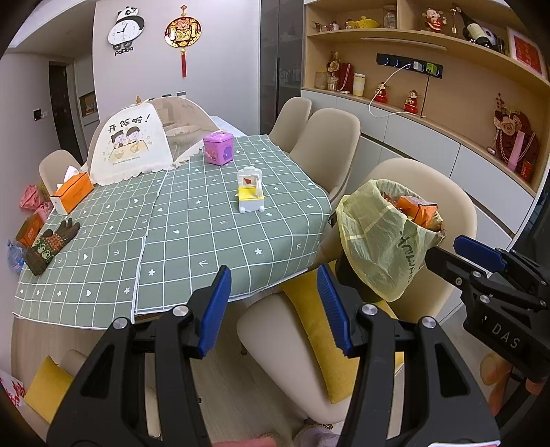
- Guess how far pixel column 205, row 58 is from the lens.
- 161.7cm.
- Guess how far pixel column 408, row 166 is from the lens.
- 49.1cm.
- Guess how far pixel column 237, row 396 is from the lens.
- 69.0cm.
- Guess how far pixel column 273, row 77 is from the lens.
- 172.9cm.
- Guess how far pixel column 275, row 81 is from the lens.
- 173.2cm.
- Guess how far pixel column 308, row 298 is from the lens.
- 56.3cm.
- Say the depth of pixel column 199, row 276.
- 32.3cm.
